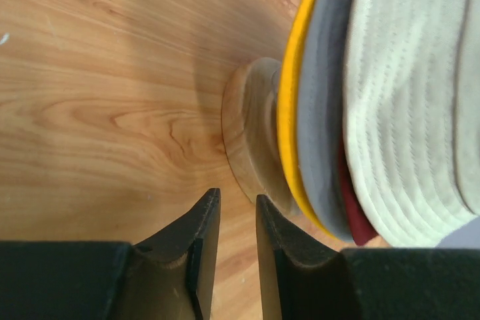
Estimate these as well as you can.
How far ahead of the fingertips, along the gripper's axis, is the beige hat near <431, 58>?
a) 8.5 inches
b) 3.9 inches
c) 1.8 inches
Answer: c) 1.8 inches
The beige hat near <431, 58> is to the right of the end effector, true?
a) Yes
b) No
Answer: a) Yes
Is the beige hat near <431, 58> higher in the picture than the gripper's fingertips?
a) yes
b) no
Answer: a) yes
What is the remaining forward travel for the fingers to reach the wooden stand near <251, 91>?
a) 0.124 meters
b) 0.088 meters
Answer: a) 0.124 meters
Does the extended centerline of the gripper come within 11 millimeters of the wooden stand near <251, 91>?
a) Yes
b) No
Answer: b) No
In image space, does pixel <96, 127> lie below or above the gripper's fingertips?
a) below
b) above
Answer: b) above
